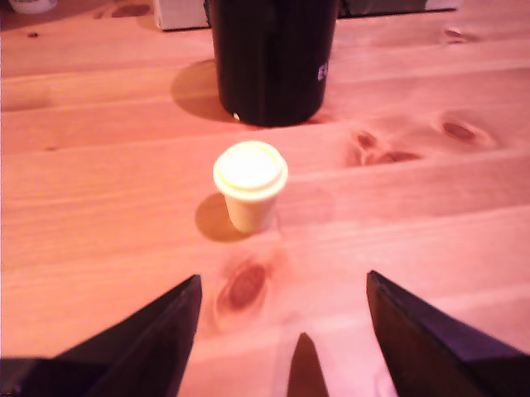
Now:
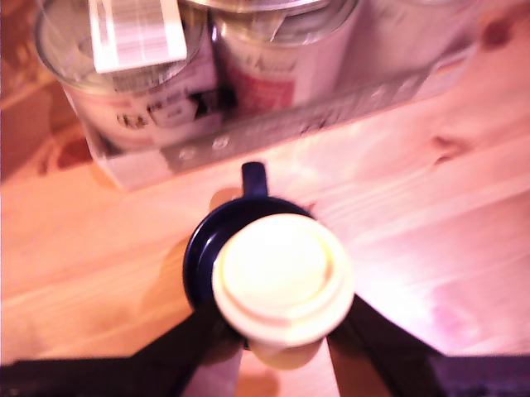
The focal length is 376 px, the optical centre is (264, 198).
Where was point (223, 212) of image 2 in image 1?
out of view
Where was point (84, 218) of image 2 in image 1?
[120, 41]
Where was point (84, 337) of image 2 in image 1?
[90, 103]
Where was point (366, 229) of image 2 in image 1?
[378, 71]
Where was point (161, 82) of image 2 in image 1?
out of view
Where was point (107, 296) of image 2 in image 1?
[122, 83]
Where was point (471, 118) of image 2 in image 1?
[480, 25]
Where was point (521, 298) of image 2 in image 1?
out of view
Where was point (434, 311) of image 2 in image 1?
[445, 125]
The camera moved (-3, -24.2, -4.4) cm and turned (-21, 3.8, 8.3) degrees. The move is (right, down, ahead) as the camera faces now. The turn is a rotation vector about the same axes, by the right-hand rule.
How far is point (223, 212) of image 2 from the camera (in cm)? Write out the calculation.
In image 1: out of view, so can't triangulate
Depth by eye ≈ 20.7 cm
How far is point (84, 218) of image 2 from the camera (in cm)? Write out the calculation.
In image 1: (120, 41)
Lens distortion: small
Corrected for the turn = (120, 41) rotated by (21, -3.8, -8.3) degrees = (7, -135)
Shift in y = -135 − 218 = -353 px
Pixels from centre = -135 − 198 = -333 px
Depth = (focal length × move down − pixels from centre × move ahead) ÷ shift = (376 × (-24.2) − (-333) × (-4.4)) ÷ (-353) = (-9099.2 − 1465.2) ÷ (-353) = -10564.4 ÷ (-353) = 29.9 cm
